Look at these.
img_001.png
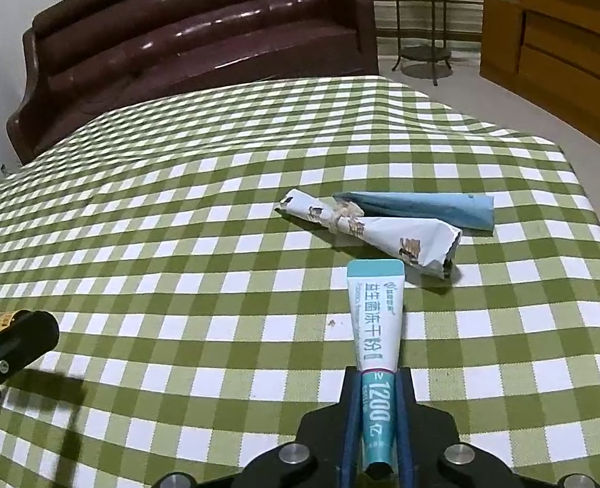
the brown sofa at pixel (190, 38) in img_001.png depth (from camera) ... 6 ft
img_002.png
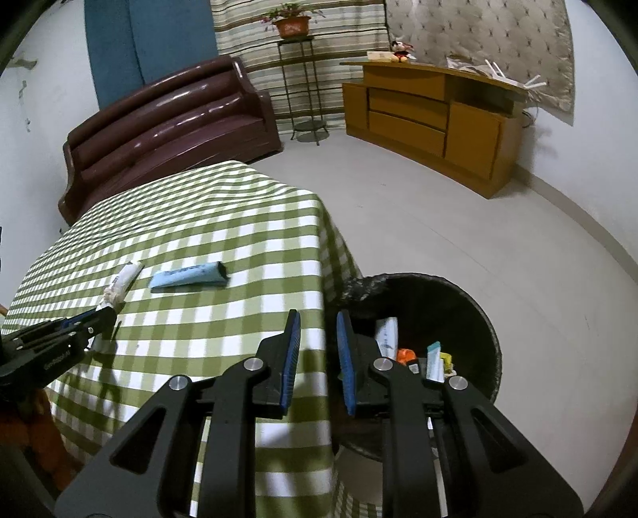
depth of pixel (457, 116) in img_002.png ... 3 ft
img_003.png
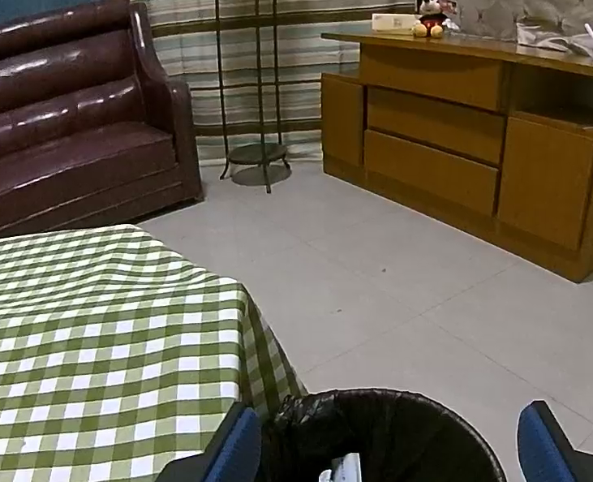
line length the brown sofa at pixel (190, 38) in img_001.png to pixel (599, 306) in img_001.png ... 7 ft
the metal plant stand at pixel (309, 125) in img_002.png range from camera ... 6 ft
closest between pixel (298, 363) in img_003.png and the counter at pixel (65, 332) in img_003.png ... The counter at pixel (65, 332) in img_003.png
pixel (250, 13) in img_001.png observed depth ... 6 ft
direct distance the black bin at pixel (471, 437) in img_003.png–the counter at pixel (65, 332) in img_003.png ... 1 ft
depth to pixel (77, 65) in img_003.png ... 7 ft
